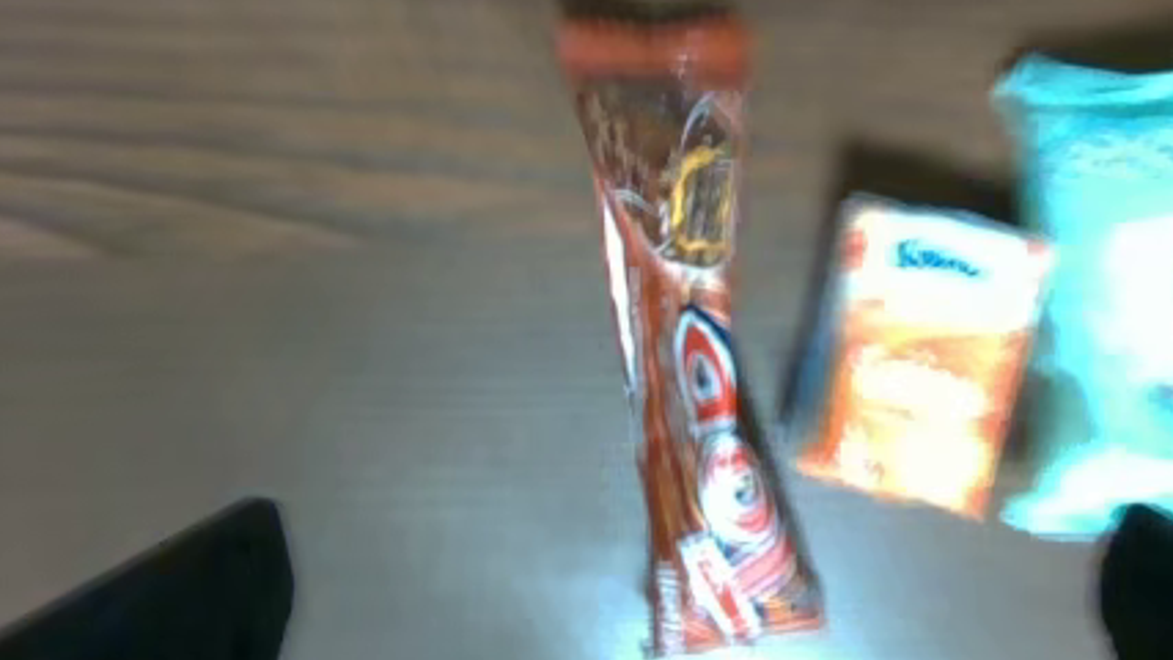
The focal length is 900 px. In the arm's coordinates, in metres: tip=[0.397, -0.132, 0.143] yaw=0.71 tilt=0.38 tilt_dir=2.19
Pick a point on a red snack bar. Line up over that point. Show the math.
Red snack bar: pixel (660, 78)
Going straight down, the gripper lands at: (669, 323)
Offset right in the image ≈ -0.003 m
Offset up in the image ≈ 0.062 m
Image right, in the arm's axes = (cos(yaw), sin(yaw)) = (cos(0.71), sin(0.71)) = (0.758, 0.652)
Image up, in the arm's axes = (-sin(yaw), cos(yaw)) = (-0.652, 0.758)
Move = offset right * image right + offset up * image up = -0.003 * (0.758, 0.652) + 0.062 * (-0.652, 0.758) = (-0.043, 0.045) m
New position = tip + move = (0.397, -0.132) + (-0.043, 0.045) = (0.354, -0.087) m
Distance to move = sqrt((-0.043)^2 + 0.045^2) = 0.062 m
Lined up already (within 0.02 m)? 0.062 >= 0.02, so no
